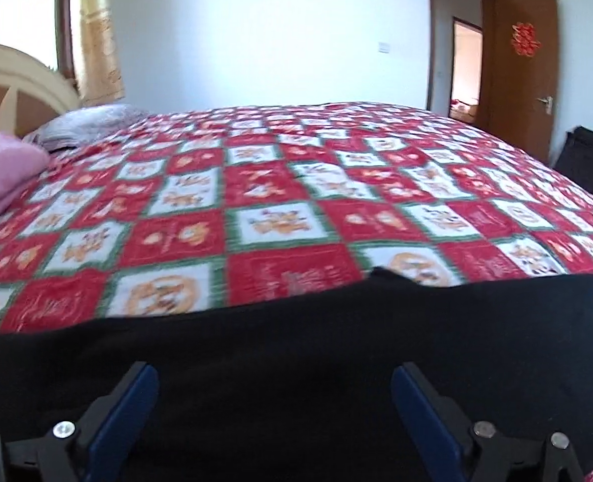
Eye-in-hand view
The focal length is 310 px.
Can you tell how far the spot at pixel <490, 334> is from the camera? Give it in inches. 6.2in
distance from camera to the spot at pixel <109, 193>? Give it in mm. 376mm
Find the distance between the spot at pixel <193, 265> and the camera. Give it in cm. 22.8cm
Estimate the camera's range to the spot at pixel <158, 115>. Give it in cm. 126.4cm
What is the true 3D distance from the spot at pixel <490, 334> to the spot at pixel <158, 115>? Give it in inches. 58.9in
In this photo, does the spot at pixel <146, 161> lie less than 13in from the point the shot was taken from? Nope
